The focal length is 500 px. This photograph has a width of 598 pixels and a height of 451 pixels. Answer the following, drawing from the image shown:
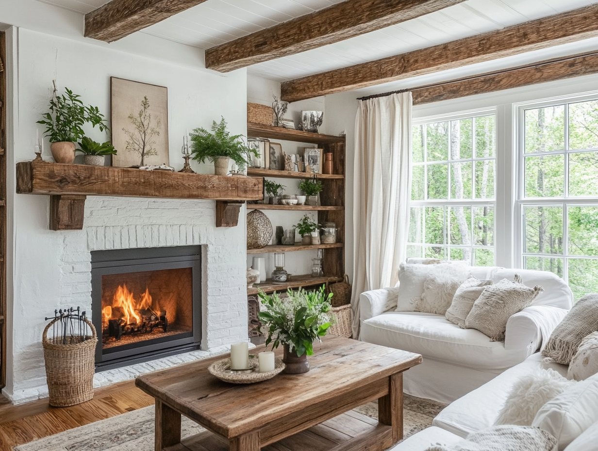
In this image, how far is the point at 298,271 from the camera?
5000 mm

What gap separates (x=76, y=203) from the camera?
3053 millimetres

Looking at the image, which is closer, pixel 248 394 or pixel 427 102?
pixel 248 394

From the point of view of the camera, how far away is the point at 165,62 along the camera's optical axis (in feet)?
11.8

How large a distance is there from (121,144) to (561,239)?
3344 millimetres

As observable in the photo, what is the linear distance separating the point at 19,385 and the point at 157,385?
139cm

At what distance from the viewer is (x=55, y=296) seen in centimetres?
310

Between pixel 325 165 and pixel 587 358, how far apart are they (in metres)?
3.37

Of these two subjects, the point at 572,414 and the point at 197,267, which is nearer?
the point at 572,414

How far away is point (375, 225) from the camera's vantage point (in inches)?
183

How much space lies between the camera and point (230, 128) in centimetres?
400

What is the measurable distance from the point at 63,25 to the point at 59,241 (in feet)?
4.40

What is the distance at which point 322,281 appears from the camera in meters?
4.78

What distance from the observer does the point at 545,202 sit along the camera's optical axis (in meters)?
3.92

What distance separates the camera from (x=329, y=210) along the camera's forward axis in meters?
5.09

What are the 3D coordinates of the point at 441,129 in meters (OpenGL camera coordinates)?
(1.30, 0.88, -4.54)

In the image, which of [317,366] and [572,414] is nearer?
[572,414]

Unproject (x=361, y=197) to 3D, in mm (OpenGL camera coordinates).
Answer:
(609, 277, -4844)

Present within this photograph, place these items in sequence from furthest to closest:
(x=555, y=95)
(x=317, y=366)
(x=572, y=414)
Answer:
(x=555, y=95)
(x=317, y=366)
(x=572, y=414)

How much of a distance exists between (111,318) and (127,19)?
2.02 m

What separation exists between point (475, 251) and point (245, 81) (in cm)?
244

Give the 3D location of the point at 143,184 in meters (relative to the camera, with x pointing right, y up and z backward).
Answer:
(-1.02, 0.27, -3.26)

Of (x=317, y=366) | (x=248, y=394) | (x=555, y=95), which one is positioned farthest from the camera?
(x=555, y=95)
